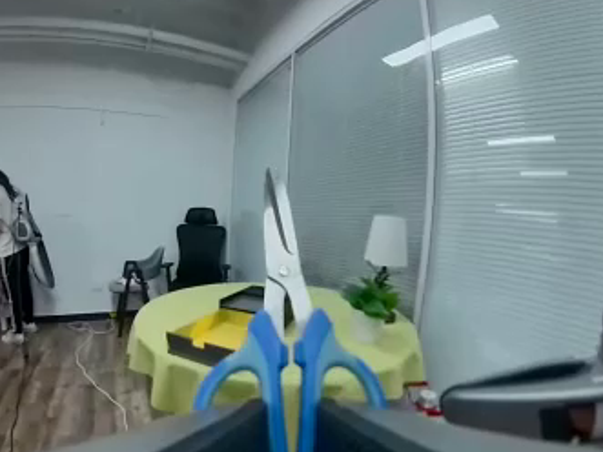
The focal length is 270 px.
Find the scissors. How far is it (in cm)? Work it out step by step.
Position in the image: (263, 356)
Endpoints: (201, 385), (330, 324)
Size in pixels = sqrt((330 - 201)^2 + (385 - 324)^2) = 143 px
Actual size ≈ 6.2 cm
Depth = focal length * actual size / size in pixels = 270 * 6.2 / 143 = 11.7 cm
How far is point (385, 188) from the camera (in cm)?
123.0
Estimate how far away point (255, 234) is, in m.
2.41
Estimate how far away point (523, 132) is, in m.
0.69
